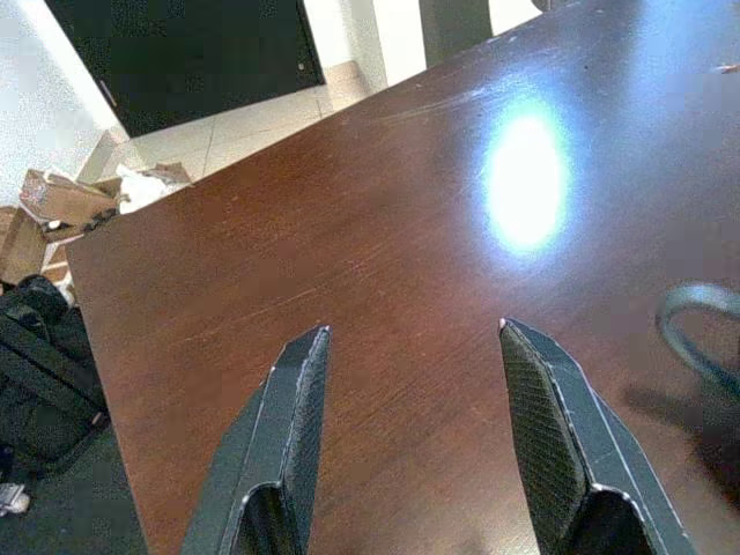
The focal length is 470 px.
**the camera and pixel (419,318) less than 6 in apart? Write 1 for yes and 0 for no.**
0

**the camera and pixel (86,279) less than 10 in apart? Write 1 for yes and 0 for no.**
0

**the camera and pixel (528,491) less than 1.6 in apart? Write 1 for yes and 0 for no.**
0

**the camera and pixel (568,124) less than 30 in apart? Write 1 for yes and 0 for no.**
1

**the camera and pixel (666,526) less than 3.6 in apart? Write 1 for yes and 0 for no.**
1

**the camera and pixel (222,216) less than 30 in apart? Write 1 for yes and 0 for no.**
1

